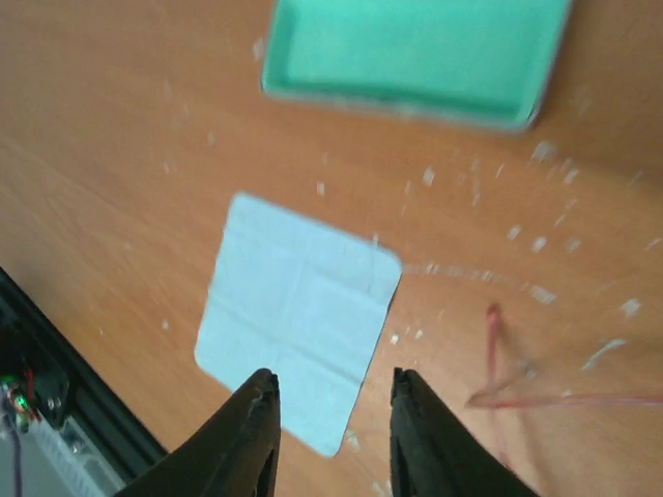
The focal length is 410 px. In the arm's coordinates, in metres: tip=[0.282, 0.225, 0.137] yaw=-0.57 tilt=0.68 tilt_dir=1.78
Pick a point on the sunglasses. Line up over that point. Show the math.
Sunglasses: pixel (492, 350)
Where the gripper would land: (464, 303)
Gap right in the image ≈ 0.013 m
Gap up in the image ≈ -0.022 m
Image right, in the arm's axes = (cos(yaw), sin(yaw)) = (cos(-0.57), sin(-0.57)) = (0.842, -0.540)
Image up, in the arm's axes = (-sin(yaw), cos(yaw)) = (0.540, 0.842)
Move = gap right * image right + gap up * image up = 0.013 * (0.842, -0.540) + (-0.022) * (0.540, 0.842) = (-0.001, -0.026) m
New position = tip + move = (0.282, 0.225) + (-0.001, -0.026) = (0.281, 0.199) m
Distance to move = sqrt((-0.001)^2 + (-0.026)^2) = 0.026 m
Lined up to begin with (within 0.02 m)? 0.026 >= 0.02, so no
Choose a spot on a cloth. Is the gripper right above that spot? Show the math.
Cloth: pixel (295, 311)
Where the gripper would land: (464, 303)
Gap right in the image ≈ -0.107 m
Gap up in the image ≈ -0.013 m
Image right, in the arm's axes = (cos(yaw), sin(yaw)) = (cos(-0.57), sin(-0.57)) = (0.842, -0.540)
Image up, in the arm's axes = (-sin(yaw), cos(yaw)) = (0.540, 0.842)
Move = gap right * image right + gap up * image up = -0.107 * (0.842, -0.540) + (-0.013) * (0.540, 0.842) = (-0.097, 0.047) m
New position = tip + move = (0.282, 0.225) + (-0.097, 0.047) = (0.185, 0.272) m
Distance to move = sqrt((-0.097)^2 + 0.047^2) = 0.108 m
Lined up (within 0.02 m)? 0.108 >= 0.02, so no
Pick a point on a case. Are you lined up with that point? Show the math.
Case: pixel (414, 52)
Where the gripper would land: (464, 303)
Gap right in the image ≈ -0.025 m
Gap up in the image ≈ 0.135 m
Image right, in the arm's axes = (cos(yaw), sin(yaw)) = (cos(-0.57), sin(-0.57)) = (0.842, -0.540)
Image up, in the arm's axes = (-sin(yaw), cos(yaw)) = (0.540, 0.842)
Move = gap right * image right + gap up * image up = -0.025 * (0.842, -0.540) + 0.135 * (0.540, 0.842) = (0.052, 0.127) m
New position = tip + move = (0.282, 0.225) + (0.052, 0.127) = (0.334, 0.352) m
Distance to move = sqrt(0.052^2 + 0.127^2) = 0.137 m
Lined up (within 0.02 m)? 0.137 >= 0.02, so no
